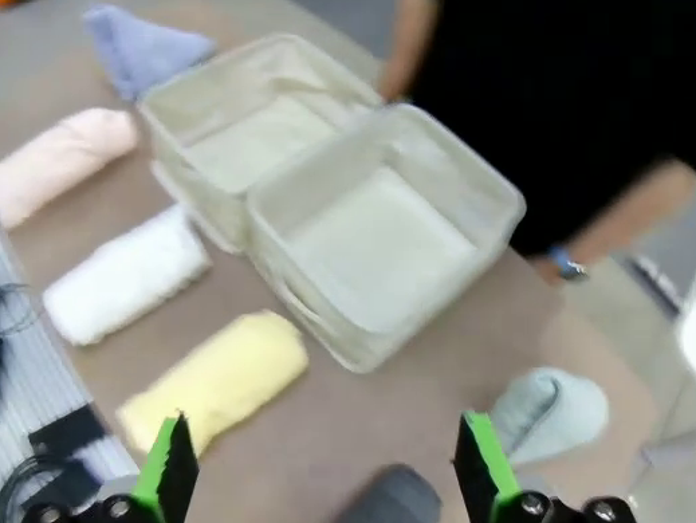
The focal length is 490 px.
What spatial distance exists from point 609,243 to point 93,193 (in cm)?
78.5

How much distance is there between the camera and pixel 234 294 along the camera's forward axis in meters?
0.623

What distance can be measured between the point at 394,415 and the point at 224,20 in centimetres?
81.1

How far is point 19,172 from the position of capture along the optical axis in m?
0.589

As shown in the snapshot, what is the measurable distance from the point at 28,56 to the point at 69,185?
2.104 m

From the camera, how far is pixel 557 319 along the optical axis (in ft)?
2.173

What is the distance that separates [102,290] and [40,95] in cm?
50.6

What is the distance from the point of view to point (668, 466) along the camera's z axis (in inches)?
57.57

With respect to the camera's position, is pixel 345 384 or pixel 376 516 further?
pixel 345 384

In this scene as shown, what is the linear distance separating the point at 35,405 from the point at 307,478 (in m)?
0.471

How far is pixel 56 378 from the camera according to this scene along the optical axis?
67.0cm

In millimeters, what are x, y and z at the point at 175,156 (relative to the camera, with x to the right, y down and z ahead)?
(-224, -139, 597)

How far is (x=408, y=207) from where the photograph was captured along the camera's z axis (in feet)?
2.340

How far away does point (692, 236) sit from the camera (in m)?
1.824

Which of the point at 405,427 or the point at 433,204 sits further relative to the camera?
the point at 433,204

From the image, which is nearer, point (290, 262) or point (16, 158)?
point (290, 262)

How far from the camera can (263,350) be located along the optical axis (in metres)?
0.528

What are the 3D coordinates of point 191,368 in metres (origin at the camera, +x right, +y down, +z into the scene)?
(-0.171, 0.116, 0.505)

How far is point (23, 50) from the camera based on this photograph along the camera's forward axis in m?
2.045

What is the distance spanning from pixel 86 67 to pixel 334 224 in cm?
59.4

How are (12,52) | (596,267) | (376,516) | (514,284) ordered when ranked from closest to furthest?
(376,516) < (514,284) < (596,267) < (12,52)

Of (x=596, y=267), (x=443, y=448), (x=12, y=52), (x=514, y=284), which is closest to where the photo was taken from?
(x=443, y=448)

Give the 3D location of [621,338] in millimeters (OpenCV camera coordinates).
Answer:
(1054, 285, 1653)
